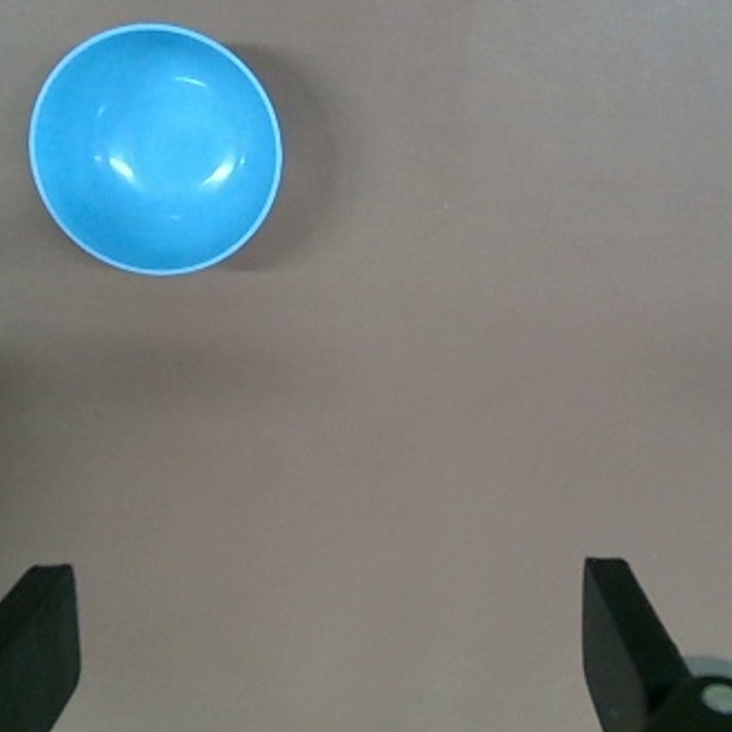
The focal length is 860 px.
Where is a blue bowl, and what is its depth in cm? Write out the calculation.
Pixel: (153, 128)
Edge pixels: (31, 149), (281, 149)
Apparent span = 281 - 31 = 250 px
Actual span ~ 13.3 cm
Distance = focal length * actual span / apparent span = 860 * 13.3 / 250 = 45.8 cm
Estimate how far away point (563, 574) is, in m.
0.577
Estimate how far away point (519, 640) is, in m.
0.586
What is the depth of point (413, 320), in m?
0.538
